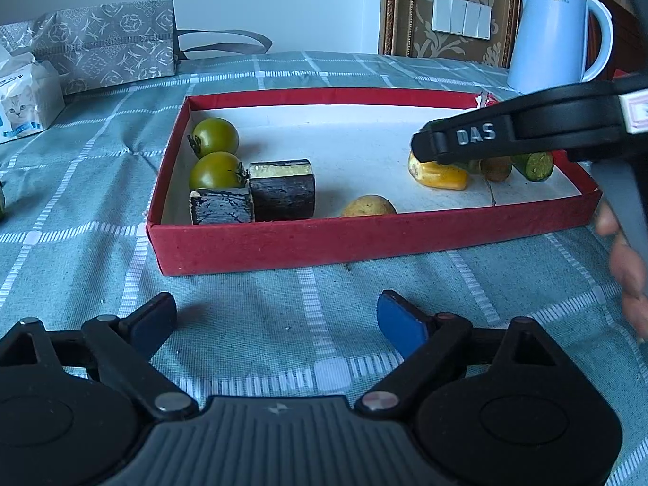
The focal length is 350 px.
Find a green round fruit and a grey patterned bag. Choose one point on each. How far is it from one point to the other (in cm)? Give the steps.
Green round fruit: pixel (211, 135), depth ≈ 24.6 cm
Grey patterned bag: pixel (101, 46), depth ≈ 42.3 cm
Offset across the image ≈ 27.7 cm
Depth offset = 42.3 − 24.6 = 17.7 cm
Distance = √(offset across the image² + depth offset²) = √(27.7² + 17.7²) = 32.9 cm
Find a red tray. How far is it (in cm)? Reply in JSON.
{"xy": [185, 248], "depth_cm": 16.3}
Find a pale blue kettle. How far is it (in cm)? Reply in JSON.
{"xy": [553, 33], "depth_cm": 41.5}
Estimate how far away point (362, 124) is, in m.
0.32
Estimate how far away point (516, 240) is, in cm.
19.3
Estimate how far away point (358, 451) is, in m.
0.05
